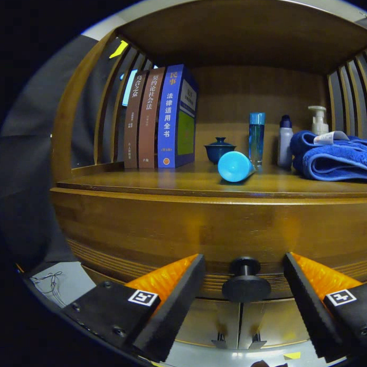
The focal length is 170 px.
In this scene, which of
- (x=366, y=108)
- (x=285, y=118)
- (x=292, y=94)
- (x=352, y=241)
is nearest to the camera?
(x=352, y=241)

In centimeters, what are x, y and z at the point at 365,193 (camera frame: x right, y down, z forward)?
(16.9, 1.0, 9.6)

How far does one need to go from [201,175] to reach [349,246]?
8.08 inches

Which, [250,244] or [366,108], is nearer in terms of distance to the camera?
[250,244]

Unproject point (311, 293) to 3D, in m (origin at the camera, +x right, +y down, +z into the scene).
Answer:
(0.063, 0.073, 0.057)

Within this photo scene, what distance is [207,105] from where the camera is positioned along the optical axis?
1.480 feet

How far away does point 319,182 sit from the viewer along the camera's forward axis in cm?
15.7

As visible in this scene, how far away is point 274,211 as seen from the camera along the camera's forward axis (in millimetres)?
117

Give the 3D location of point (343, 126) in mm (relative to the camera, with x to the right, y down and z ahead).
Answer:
(377, -180, 270)

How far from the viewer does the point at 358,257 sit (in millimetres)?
95

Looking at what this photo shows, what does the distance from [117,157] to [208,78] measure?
0.36 meters

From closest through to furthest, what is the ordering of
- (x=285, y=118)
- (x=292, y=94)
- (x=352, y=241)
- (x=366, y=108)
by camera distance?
(x=352, y=241) → (x=366, y=108) → (x=285, y=118) → (x=292, y=94)

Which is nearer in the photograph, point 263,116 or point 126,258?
point 126,258

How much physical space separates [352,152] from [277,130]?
30.3 cm

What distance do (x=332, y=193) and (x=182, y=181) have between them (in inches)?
6.03

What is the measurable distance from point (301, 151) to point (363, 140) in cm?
11.5

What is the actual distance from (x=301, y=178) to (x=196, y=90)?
1.324ft

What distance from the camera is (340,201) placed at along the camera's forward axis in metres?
0.10

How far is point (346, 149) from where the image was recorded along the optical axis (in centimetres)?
13.9

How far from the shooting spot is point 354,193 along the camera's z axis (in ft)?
0.33

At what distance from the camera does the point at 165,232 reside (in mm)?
151

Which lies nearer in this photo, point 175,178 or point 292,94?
point 175,178

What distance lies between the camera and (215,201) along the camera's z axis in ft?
0.43
